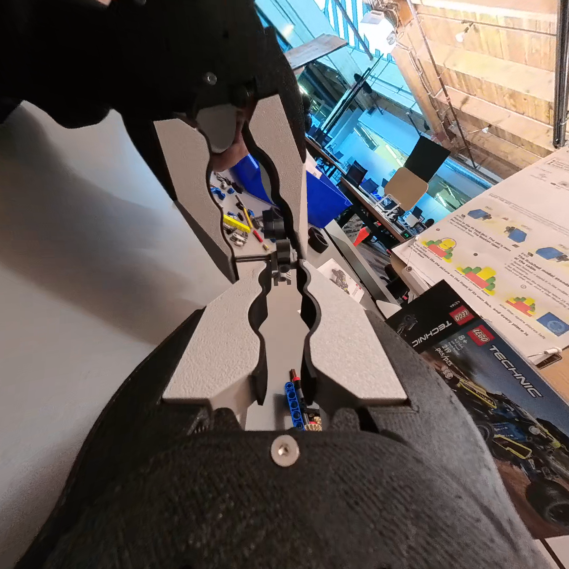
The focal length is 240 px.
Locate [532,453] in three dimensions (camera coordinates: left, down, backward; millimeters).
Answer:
(-252, 171, -243)

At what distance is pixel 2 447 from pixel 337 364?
0.143m

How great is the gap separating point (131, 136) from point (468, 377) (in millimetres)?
396

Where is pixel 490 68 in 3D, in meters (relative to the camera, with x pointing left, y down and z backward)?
(-3.328, -3.496, -3.855)

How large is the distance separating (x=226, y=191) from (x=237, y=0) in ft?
1.039

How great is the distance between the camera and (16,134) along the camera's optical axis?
0.703 ft

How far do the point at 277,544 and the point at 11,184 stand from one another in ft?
0.897

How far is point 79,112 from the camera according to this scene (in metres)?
0.188

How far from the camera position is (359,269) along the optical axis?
2.167ft

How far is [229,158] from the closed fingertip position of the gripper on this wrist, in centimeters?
10.8

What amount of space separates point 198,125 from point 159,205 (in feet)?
0.512

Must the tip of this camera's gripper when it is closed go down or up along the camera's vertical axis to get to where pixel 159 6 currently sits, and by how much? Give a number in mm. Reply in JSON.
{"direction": "up", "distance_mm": 122}

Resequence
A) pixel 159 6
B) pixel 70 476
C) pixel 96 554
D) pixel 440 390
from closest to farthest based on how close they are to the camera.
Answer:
1. pixel 96 554
2. pixel 440 390
3. pixel 70 476
4. pixel 159 6

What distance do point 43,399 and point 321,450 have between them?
143mm

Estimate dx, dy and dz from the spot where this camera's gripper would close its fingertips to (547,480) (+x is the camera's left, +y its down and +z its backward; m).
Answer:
(-0.256, 0.206, -0.080)

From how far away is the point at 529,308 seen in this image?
0.374 m

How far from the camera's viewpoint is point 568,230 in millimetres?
408

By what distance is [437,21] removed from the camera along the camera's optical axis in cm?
394.3

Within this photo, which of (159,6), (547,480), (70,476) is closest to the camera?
(70,476)

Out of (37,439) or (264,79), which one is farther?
(264,79)

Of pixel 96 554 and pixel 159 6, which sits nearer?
pixel 96 554

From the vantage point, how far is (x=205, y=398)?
0.207 ft

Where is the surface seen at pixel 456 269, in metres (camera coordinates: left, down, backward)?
(-0.319, -0.028, -0.442)

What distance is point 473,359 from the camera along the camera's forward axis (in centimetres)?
29.1

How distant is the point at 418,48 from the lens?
4449mm

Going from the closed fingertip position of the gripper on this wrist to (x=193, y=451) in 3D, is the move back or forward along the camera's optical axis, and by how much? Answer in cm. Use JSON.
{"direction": "back", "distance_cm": 10.3}
